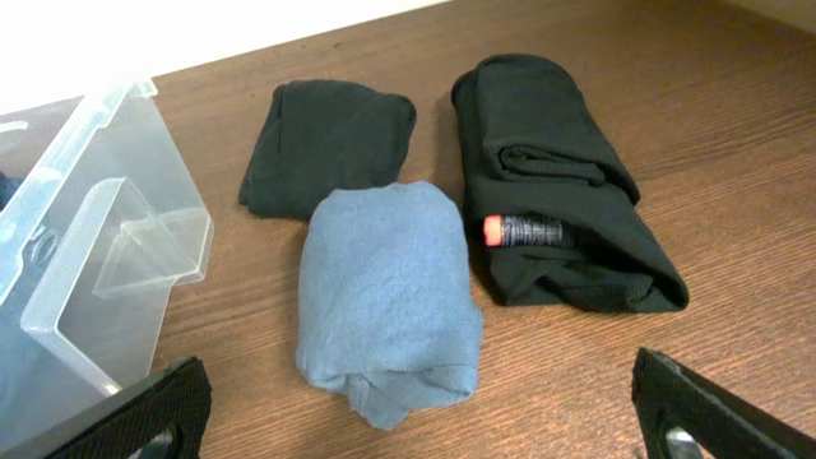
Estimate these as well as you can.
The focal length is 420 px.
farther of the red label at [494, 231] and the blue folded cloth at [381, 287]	red label
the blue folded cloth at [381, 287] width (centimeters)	8.8
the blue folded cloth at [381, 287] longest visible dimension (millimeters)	126
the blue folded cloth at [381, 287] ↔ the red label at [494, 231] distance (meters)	0.085
